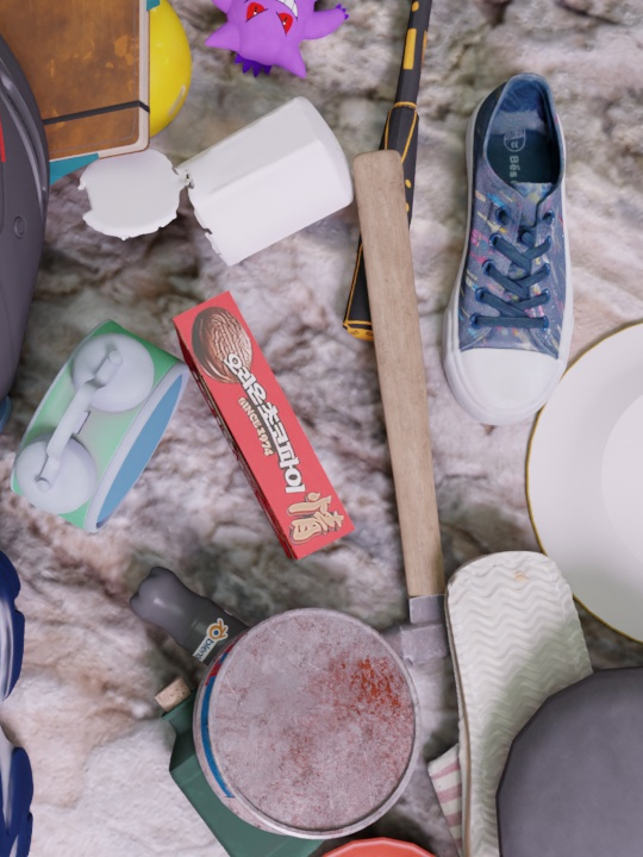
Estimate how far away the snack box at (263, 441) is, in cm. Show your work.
Edges: (196, 305), (324, 547)
True size across the line of sight ~ 16.8 cm
Size in the image = sqrt((324 - 196)**2 + (547 - 305)**2) = 274 px
Focal length ~ 1090 px
Depth = focal length * true size / size in the image = 1090 * 16.8 / 274 = 66.8 cm
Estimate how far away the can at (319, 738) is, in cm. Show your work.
Edges: (309, 608), (308, 838)
True size across the line of sight ~ 13.8 cm
Size in the image = sqrt((309 - 308)**2 + (838 - 608)**2) = 230 px
Depth = focal length * true size / size in the image = 1090 * 13.8 / 230 = 65.4 cm
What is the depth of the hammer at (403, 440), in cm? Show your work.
Edges: (381, 151), (420, 664)
True size across the line of sight ~ 33.3 cm
Size in the image = sqrt((420 - 381)**2 + (664 - 151)**2) = 514 px
Depth = focal length * true size / size in the image = 1090 * 33.3 / 514 = 70.6 cm
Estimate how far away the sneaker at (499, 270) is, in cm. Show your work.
Edges: (508, 79), (506, 424)
True size across the line of sight ~ 22.6 cm
Size in the image = sqrt((508 - 506)**2 + (424 - 79)**2) = 345 px
Depth = focal length * true size / size in the image = 1090 * 22.6 / 345 = 71.4 cm
